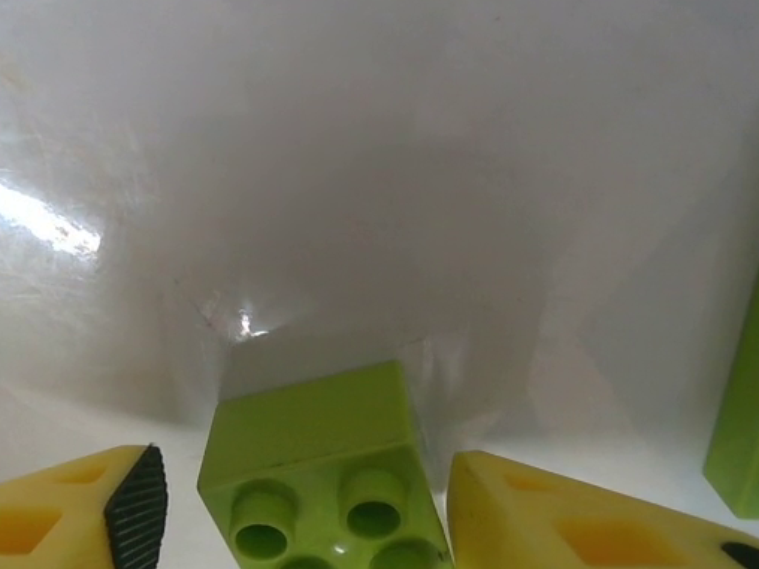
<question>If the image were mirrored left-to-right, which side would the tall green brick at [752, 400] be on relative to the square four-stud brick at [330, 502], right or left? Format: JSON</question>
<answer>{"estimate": "left"}</answer>
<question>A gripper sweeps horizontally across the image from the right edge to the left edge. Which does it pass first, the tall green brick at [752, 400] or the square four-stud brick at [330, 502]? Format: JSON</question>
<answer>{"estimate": "the tall green brick"}</answer>
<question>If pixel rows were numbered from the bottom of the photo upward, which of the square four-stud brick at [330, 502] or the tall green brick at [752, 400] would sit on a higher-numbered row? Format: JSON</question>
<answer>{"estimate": "the tall green brick"}</answer>
